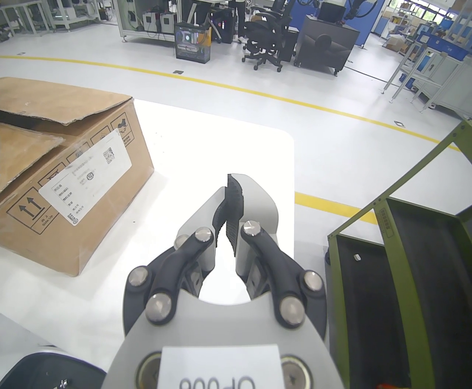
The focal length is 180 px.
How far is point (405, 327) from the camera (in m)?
0.419
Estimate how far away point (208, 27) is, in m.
2.325
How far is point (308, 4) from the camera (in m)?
2.913
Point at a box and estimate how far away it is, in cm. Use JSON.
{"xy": [74, 177], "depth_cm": 20.7}
